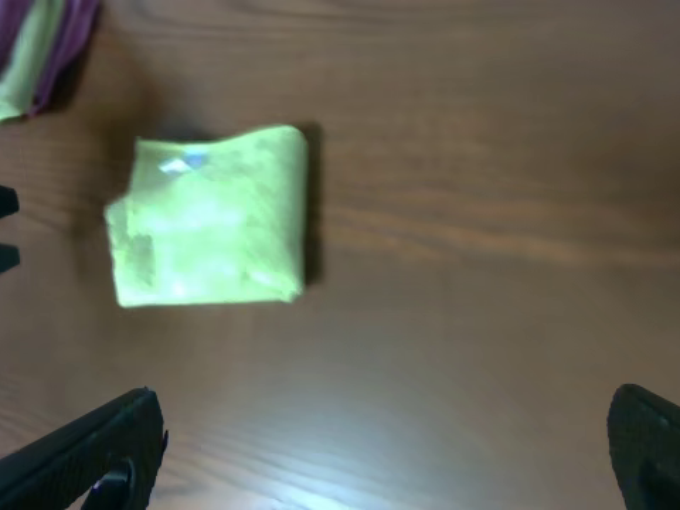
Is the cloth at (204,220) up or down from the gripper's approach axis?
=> Down
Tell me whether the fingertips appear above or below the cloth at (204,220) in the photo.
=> Below
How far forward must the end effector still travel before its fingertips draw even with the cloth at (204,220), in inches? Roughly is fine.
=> 9 in
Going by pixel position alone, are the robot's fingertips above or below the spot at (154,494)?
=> Above
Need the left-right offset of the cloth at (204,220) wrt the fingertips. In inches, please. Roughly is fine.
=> Left 5 in
